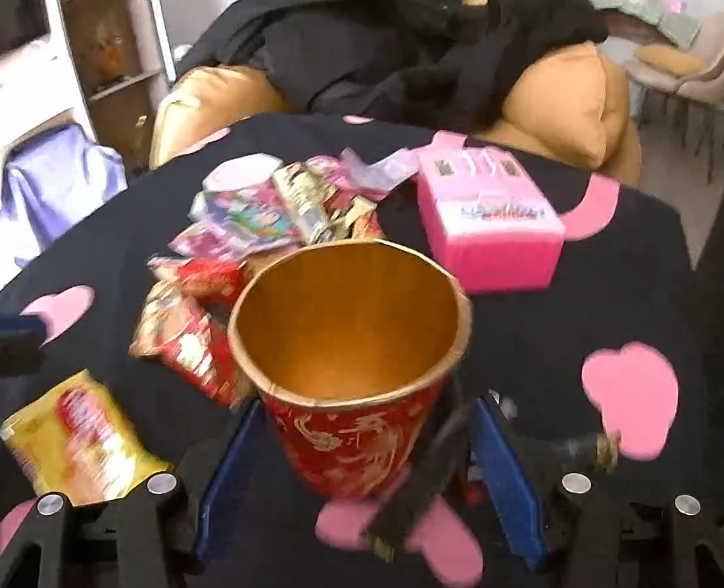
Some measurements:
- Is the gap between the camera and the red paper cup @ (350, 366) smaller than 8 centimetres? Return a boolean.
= False
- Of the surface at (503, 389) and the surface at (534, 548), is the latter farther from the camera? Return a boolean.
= False
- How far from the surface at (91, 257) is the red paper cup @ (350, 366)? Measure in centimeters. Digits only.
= 28.1
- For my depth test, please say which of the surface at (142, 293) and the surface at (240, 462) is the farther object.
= surface at (142, 293)
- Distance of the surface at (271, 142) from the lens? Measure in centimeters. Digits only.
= 43.0
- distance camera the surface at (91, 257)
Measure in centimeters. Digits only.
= 30.0
